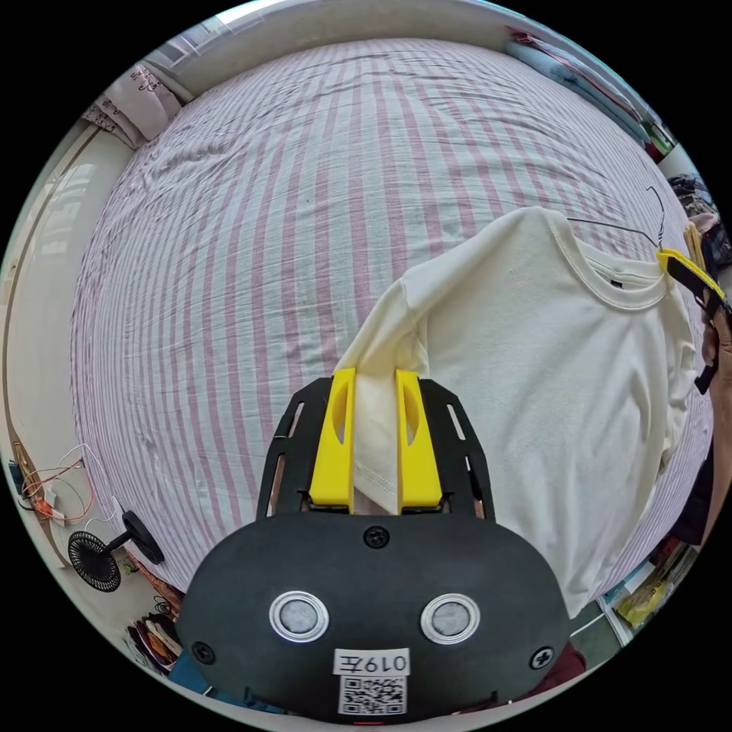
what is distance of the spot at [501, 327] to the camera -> 184 mm
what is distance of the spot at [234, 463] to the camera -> 229 mm
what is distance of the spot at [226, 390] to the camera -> 226 mm
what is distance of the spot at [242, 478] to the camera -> 228 mm
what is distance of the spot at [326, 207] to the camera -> 201 mm
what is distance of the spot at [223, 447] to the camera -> 230 mm
